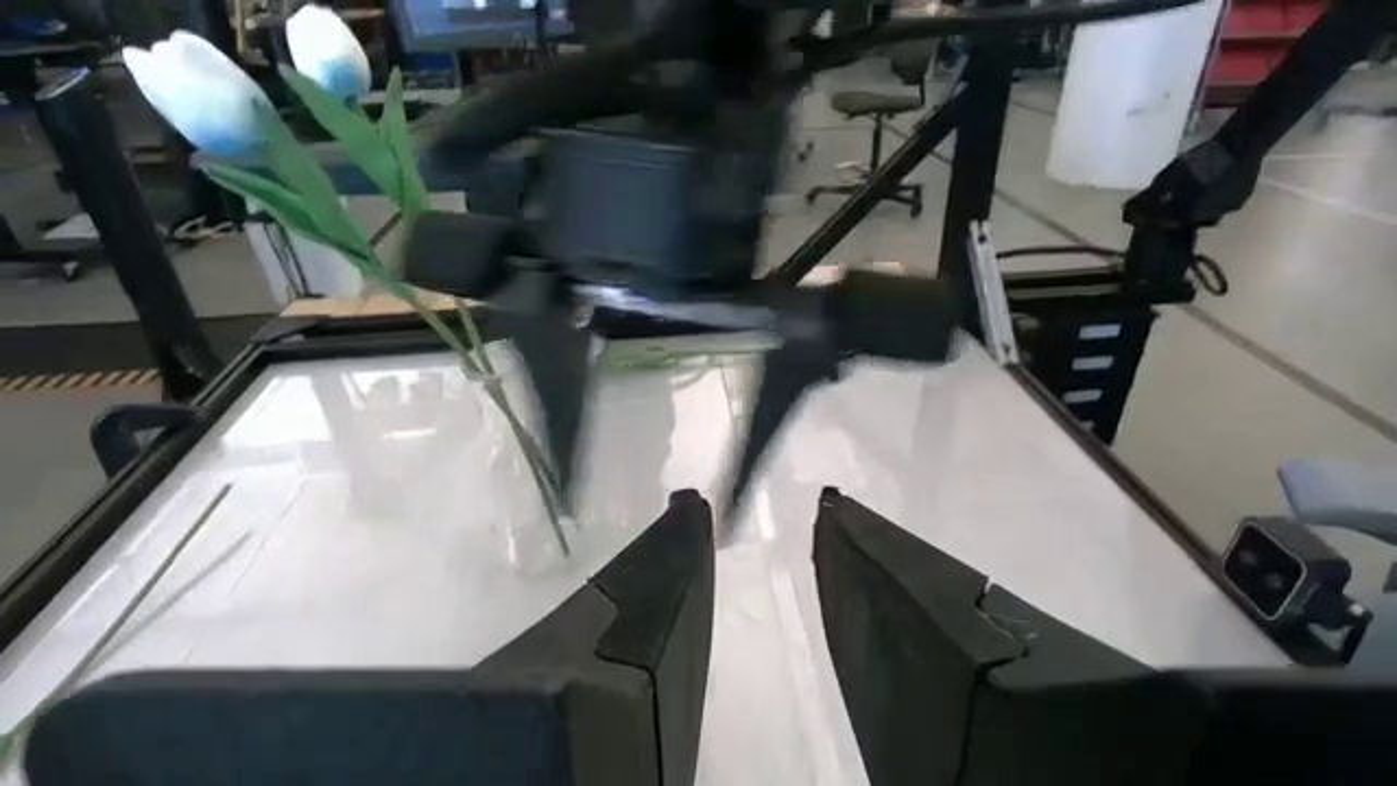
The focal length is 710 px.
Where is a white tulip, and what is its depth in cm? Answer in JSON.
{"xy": [201, 90], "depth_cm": 27.7}
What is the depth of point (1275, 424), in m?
2.149
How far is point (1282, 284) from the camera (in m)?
3.043
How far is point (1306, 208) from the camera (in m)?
3.927
